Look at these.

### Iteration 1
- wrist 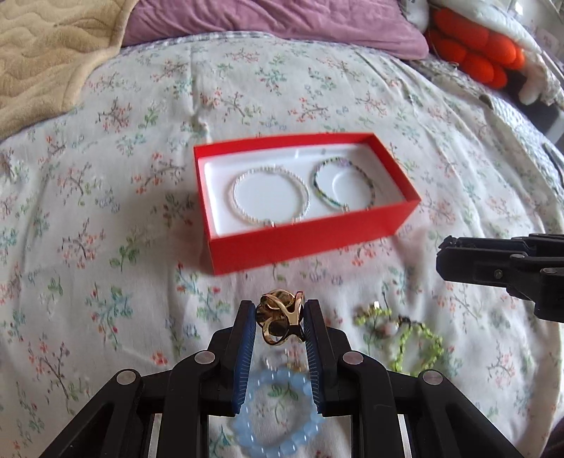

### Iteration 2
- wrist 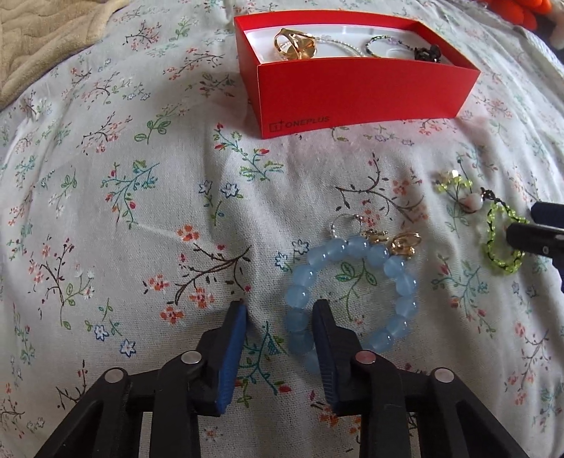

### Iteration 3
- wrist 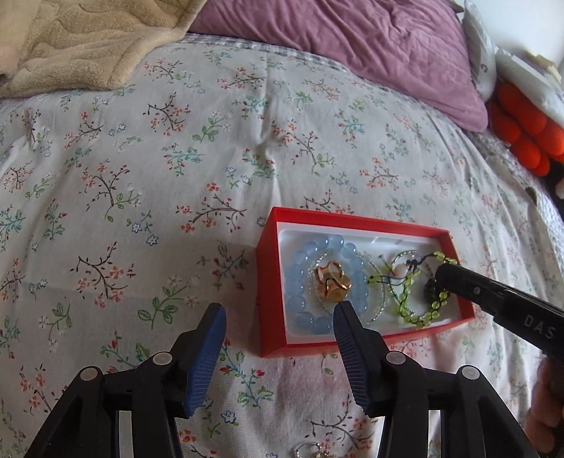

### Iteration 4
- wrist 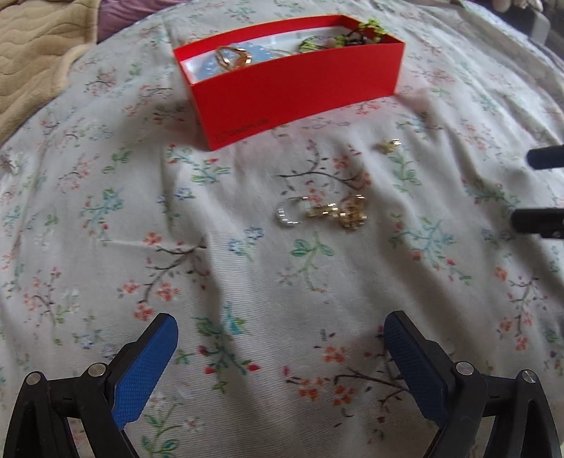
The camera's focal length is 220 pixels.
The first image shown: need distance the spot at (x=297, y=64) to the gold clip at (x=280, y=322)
around 39.0 cm
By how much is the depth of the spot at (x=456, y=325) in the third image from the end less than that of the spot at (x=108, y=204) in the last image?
4.6 cm
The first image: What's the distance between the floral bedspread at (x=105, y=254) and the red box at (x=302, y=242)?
around 17.1 cm
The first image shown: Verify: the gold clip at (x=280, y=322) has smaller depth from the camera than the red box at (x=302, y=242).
yes
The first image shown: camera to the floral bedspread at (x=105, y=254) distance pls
around 18.9 cm
